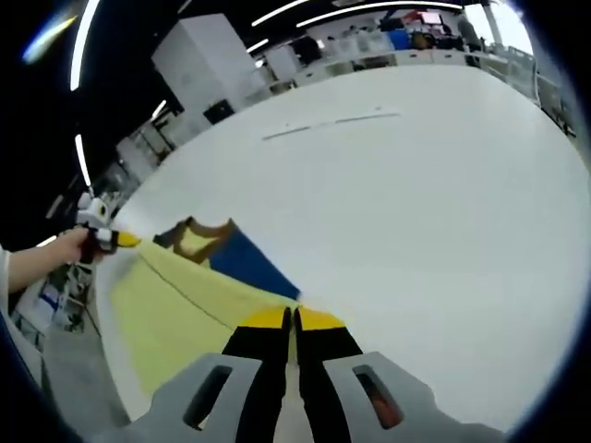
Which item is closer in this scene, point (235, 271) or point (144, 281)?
point (235, 271)

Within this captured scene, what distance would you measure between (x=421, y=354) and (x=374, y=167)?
0.175m

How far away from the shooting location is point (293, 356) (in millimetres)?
99

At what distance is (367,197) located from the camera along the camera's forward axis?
0.164 metres

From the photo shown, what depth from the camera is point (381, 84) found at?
0.392 metres

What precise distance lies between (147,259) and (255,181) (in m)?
0.236

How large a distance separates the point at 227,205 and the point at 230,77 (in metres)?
2.942

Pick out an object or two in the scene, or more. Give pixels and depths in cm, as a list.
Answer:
- garment [175, 314]: 16.3 cm
- neckline [199, 238]: 23.7 cm
- white table [416, 212]: 13.2 cm

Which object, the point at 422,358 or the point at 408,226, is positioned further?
the point at 408,226

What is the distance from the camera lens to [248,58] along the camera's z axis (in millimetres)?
2353

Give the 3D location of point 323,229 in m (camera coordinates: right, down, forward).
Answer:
(0.026, 0.006, 0.164)

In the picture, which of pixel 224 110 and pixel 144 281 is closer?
pixel 144 281

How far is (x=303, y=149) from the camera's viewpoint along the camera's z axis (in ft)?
0.924

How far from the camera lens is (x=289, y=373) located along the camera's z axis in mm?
95

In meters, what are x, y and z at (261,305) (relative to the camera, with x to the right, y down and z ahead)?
(-0.021, 0.057, 0.125)

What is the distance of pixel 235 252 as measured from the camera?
0.608 ft

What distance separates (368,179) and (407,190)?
0.140 feet

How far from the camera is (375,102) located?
0.308 metres
